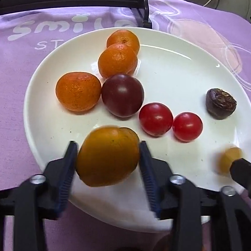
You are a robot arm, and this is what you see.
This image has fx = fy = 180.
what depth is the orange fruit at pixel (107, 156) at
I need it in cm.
approx. 9.9 cm

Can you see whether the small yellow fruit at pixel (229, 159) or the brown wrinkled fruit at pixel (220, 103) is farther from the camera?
the brown wrinkled fruit

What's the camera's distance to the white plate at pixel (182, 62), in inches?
approx. 9.3 in

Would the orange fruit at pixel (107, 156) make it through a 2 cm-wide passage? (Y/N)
N

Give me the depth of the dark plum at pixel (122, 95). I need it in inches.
approx. 6.2 in

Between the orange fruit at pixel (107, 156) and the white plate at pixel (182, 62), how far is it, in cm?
approx. 19.6 cm

